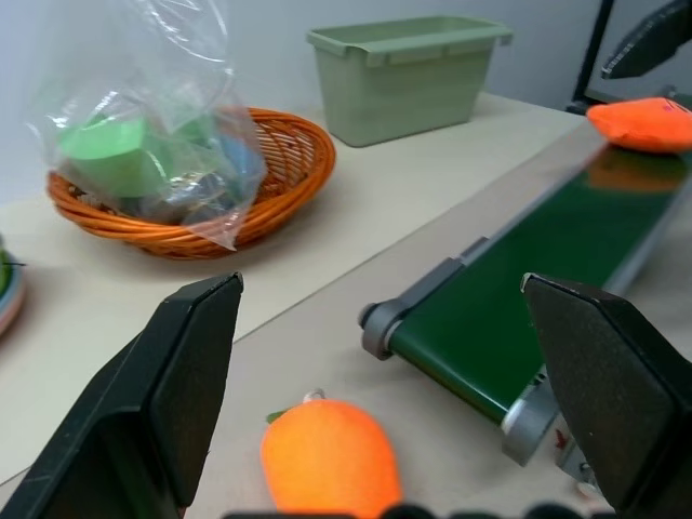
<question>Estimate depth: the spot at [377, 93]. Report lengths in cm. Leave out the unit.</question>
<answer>57.9</answer>
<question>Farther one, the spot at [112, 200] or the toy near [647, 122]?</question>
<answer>toy near [647, 122]</answer>
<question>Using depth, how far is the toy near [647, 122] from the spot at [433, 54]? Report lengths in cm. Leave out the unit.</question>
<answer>28.0</answer>
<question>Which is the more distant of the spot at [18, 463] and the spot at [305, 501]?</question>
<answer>spot at [18, 463]</answer>
